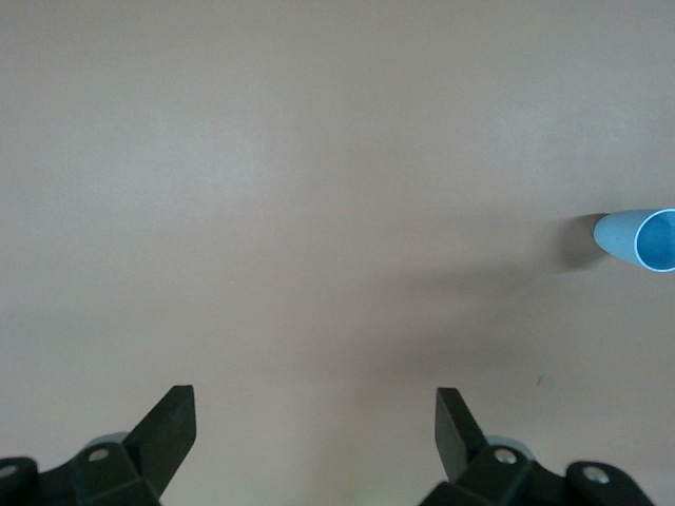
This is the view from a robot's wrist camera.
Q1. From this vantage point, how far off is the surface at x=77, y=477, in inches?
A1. Estimated at 3.9 inches.

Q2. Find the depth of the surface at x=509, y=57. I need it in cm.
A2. That's 55.9 centimetres.

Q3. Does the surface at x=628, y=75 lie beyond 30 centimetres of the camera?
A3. yes

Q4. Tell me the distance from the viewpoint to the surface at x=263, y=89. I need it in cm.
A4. The surface at x=263, y=89 sits about 56.5 centimetres away.

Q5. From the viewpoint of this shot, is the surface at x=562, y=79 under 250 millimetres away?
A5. no

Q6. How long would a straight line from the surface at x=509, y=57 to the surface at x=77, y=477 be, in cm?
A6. 63.9 centimetres

